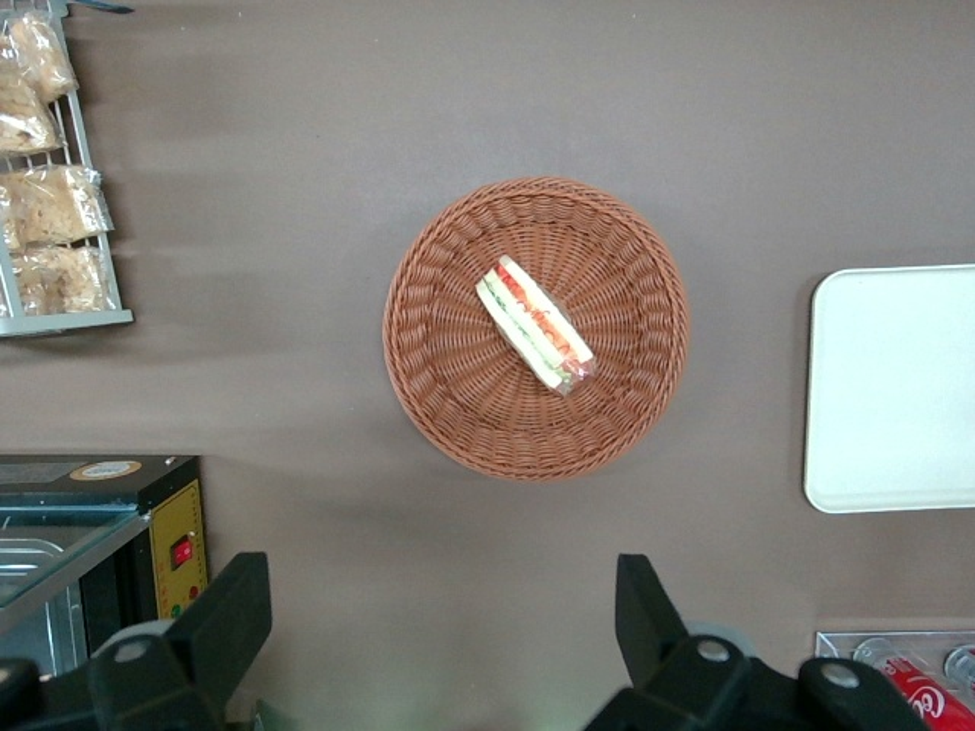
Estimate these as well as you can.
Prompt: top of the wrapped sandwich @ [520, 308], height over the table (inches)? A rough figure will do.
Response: It reaches 5 inches.

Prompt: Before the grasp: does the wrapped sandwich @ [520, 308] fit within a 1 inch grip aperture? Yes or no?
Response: no

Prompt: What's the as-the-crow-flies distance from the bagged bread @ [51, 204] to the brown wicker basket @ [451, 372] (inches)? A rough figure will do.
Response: About 16 inches.

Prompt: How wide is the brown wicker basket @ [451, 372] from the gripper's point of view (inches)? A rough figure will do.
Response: About 11 inches across.

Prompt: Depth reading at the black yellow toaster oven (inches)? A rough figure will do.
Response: That's 18 inches.

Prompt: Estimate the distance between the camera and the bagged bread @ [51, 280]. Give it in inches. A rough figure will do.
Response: 22 inches, roughly.

